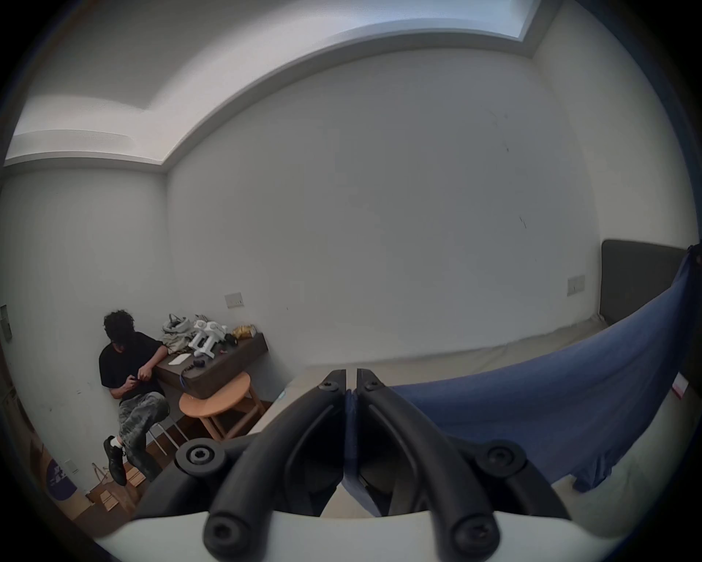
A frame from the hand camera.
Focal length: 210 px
**Depth of point (320, 259) from the viewer? No need to be exact.**
109 cm

**What distance separates point (281, 169) from the camera? No need to be exact.**
105 cm

**Not the pixel distance, the real one: how far is point (456, 112) from point (281, 169)? No need to be exact.**
103 cm

**From this vantage point, how far off is point (266, 241)? No need to be exact.**
115 cm

**Estimate how far from the lens point (456, 112) is. No need to be exact.**
76 cm

**the depth at point (377, 263)? No need to be exact.**
102 cm

**Need depth of point (384, 229) from the camera. No need to be exact.**
98 cm

